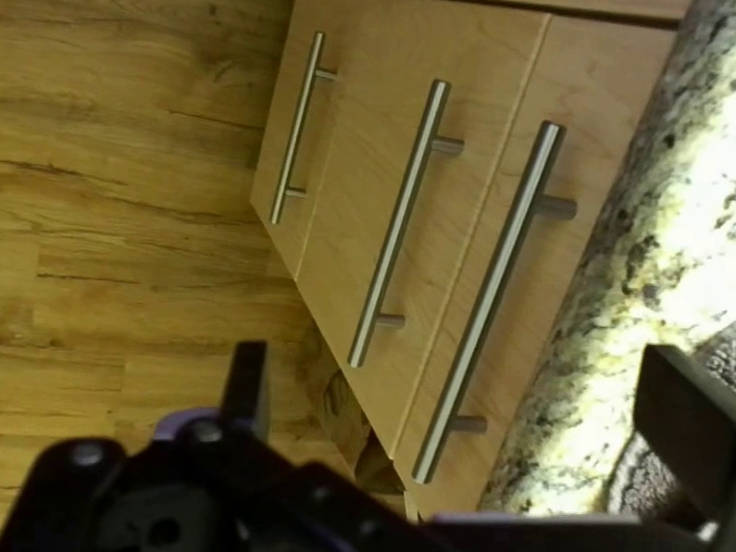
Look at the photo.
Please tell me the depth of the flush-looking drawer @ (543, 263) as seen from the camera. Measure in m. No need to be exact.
About 0.36 meters.
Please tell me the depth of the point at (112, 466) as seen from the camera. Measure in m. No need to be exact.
About 0.10 meters.
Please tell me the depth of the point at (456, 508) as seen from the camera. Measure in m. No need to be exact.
About 0.39 meters.
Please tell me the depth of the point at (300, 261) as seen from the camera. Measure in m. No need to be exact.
About 0.77 meters.
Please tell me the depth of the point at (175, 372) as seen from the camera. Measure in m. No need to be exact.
About 1.25 meters.
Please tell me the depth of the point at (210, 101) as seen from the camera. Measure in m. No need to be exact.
About 1.06 meters.
